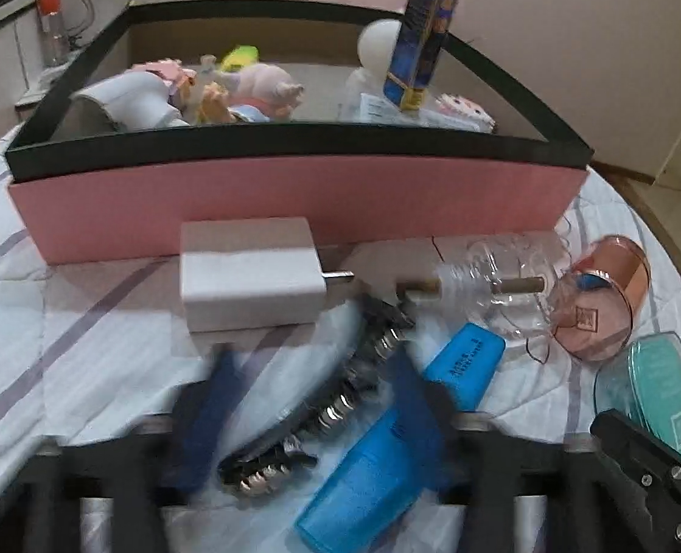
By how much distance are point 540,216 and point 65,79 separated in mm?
262

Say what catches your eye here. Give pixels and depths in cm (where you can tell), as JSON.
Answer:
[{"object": "pink box", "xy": [294, 206], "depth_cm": 14.0}, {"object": "white charger", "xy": [251, 274], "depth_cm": 12.1}, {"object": "blue tube", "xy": [378, 457], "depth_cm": 9.8}, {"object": "upright blue carton", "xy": [424, 38], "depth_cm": 15.0}, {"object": "clear bottle", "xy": [496, 286]}]

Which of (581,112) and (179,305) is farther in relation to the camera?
(581,112)

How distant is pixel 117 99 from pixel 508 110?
0.766ft

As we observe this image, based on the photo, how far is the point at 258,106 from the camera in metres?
0.174

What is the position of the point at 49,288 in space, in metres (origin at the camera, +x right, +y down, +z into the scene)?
(-0.117, 0.007, 0.118)

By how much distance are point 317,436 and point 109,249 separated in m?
0.107

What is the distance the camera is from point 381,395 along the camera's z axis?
0.123 meters

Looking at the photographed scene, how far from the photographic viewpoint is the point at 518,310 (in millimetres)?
158

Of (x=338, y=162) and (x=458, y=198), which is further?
(x=458, y=198)

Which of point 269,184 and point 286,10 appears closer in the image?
point 269,184

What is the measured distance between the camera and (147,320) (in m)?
0.123

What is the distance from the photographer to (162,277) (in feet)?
0.446

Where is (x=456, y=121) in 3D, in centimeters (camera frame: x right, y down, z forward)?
(6.7, -8.5, 19.1)

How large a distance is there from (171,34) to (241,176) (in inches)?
8.90

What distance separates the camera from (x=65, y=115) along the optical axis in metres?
0.127

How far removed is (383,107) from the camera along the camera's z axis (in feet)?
0.598

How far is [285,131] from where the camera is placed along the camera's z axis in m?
0.115
